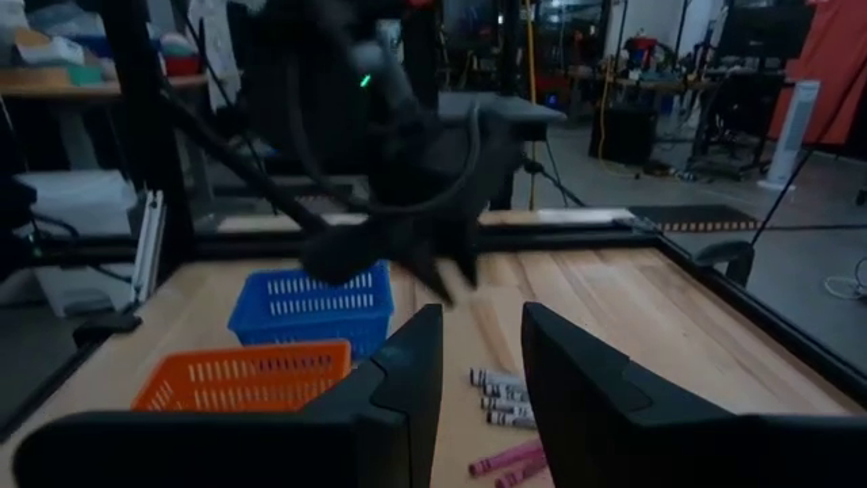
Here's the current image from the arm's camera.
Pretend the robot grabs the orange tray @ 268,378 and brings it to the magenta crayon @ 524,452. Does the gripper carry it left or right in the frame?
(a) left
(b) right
b
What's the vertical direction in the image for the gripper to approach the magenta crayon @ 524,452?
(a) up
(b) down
b
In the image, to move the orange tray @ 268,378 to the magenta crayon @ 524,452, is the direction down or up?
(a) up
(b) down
b
